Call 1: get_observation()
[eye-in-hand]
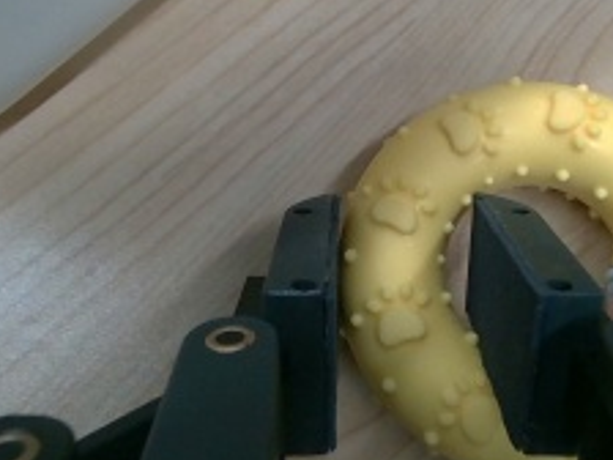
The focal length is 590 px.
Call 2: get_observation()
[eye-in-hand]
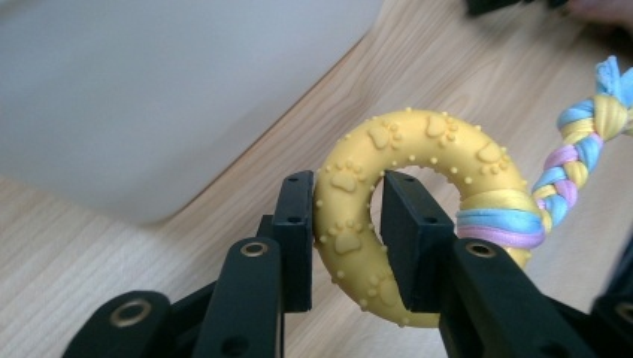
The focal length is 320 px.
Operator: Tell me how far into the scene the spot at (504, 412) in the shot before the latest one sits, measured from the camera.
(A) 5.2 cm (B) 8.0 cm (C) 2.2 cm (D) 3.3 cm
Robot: B
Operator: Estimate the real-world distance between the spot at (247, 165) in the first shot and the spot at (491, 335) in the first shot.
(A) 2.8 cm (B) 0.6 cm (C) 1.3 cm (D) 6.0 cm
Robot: D
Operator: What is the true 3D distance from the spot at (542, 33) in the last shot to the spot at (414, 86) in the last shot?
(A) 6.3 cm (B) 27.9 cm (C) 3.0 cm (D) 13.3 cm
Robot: D
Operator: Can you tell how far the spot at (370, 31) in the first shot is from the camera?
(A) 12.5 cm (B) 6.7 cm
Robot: A
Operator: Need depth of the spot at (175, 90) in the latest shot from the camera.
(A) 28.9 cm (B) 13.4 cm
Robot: B
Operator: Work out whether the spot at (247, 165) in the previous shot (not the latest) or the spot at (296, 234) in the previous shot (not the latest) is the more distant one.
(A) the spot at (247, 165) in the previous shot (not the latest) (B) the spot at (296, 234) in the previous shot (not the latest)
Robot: A
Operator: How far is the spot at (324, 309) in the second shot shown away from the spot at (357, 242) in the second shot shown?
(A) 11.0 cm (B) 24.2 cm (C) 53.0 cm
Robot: A
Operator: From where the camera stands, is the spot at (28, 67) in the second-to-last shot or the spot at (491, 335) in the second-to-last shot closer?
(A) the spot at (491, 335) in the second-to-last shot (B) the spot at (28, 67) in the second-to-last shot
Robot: A
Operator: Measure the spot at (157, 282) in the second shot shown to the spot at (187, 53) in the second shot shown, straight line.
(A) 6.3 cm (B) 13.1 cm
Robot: B
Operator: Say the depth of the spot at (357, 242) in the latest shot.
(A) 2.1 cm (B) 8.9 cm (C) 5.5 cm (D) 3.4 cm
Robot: B
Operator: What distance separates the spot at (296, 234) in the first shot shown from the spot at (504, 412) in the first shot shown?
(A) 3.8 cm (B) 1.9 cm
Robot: A
